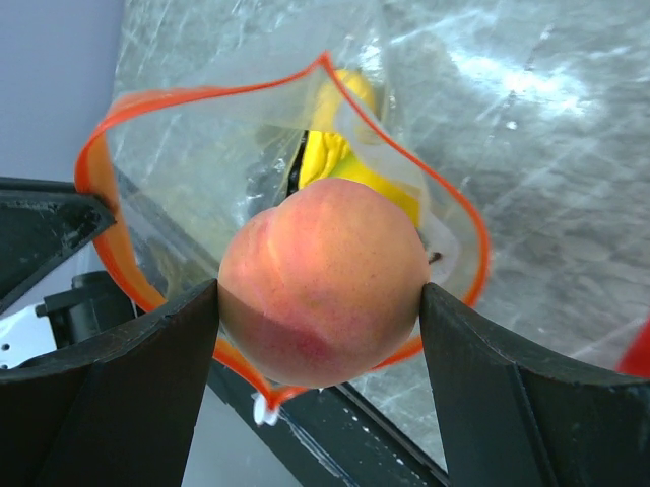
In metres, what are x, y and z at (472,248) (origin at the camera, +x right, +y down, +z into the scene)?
(0.098, 0.005, 0.279)

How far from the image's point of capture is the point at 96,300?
380 millimetres

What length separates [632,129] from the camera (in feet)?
0.727

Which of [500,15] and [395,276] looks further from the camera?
[500,15]

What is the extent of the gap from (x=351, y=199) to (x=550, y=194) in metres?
0.172

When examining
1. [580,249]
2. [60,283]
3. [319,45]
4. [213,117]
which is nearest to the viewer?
[580,249]

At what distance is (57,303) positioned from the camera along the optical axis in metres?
0.369

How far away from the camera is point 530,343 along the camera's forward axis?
87mm

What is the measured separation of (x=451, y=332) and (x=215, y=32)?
420 mm

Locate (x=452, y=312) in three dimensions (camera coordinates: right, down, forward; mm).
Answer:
(33, 20, 109)

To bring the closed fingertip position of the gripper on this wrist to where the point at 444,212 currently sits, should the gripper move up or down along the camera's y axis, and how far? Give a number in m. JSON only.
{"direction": "up", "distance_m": 0.039}

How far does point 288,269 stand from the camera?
0.416 feet

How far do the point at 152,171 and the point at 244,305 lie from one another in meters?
0.452

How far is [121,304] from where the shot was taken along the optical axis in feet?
1.289

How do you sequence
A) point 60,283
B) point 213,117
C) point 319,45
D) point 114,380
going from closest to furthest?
point 114,380
point 319,45
point 213,117
point 60,283

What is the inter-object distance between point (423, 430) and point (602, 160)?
9.44 inches

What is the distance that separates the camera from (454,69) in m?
0.275

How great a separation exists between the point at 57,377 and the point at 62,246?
0.303 ft

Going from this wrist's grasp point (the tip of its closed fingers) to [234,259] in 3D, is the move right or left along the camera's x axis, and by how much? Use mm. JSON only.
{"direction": "left", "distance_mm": 29}

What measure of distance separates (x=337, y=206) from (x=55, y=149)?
59.7cm

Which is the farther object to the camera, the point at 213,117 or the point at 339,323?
the point at 213,117

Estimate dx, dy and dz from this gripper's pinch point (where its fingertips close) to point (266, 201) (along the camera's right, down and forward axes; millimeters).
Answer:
(-60, -58, 243)

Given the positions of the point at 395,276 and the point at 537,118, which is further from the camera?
the point at 537,118

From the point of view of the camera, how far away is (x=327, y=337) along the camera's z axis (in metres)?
0.125

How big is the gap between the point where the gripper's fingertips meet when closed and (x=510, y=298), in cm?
17.8

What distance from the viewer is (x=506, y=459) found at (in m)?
0.073

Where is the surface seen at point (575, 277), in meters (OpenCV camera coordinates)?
(0.151, 0.023, 0.247)
